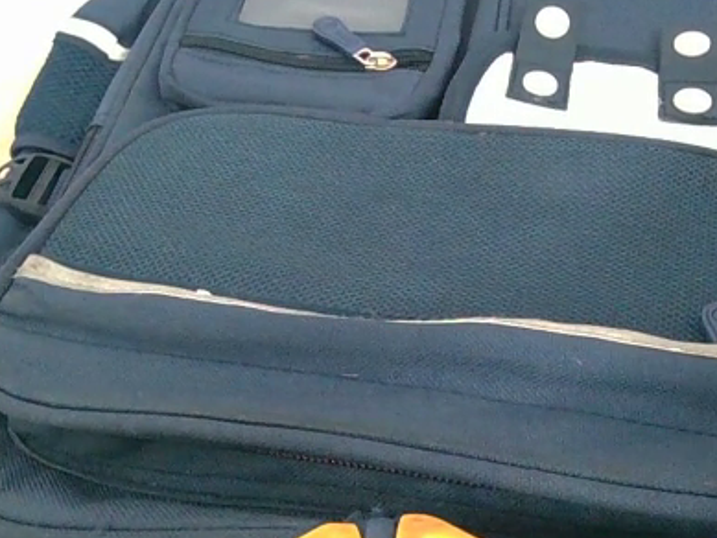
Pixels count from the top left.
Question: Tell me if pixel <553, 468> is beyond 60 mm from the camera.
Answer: Yes.

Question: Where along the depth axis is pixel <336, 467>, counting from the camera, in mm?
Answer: 150

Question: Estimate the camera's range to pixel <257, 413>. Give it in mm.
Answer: 154

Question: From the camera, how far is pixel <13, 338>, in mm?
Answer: 173

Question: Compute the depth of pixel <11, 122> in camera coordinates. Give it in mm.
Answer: 391

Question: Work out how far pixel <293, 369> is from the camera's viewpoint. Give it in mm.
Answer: 164

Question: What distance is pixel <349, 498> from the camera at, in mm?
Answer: 151

